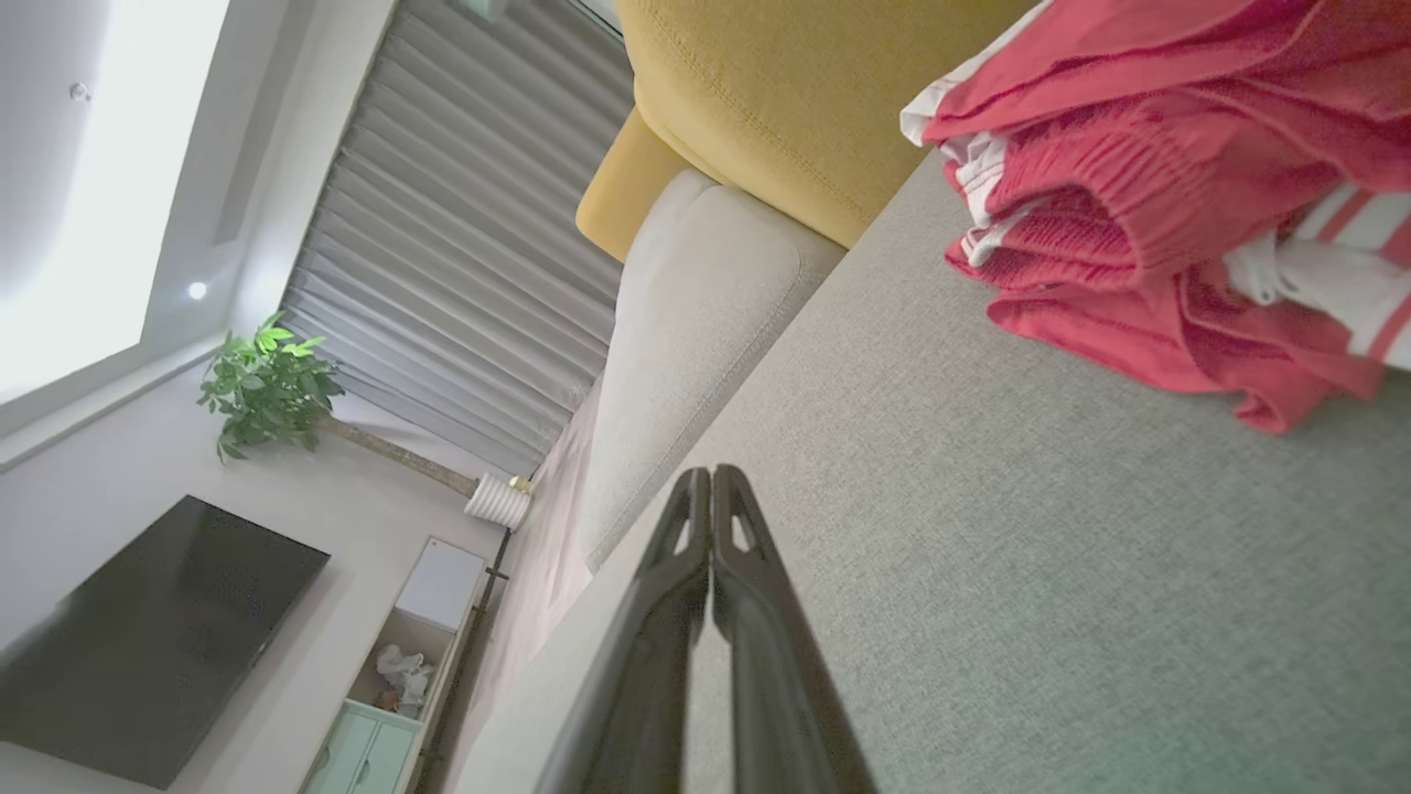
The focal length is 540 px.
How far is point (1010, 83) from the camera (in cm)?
16.9
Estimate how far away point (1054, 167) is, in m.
0.142
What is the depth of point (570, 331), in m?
3.991
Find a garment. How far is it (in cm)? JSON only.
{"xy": [1169, 210], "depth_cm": 11.6}
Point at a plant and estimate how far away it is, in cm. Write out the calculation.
Pixel: (266, 387)
Edges: (249, 337), (291, 446)
Apparent size = √((291 − 249)² + (446 − 337)²) = 117 px
Real size ≈ 68.5 cm
Depth = focal length × real size / apparent size = 540 × 68.5 / 117 = 316.2 cm
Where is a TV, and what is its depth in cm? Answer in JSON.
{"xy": [144, 640], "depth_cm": 207.9}
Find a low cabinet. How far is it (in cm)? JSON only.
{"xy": [408, 662], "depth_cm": 256.0}
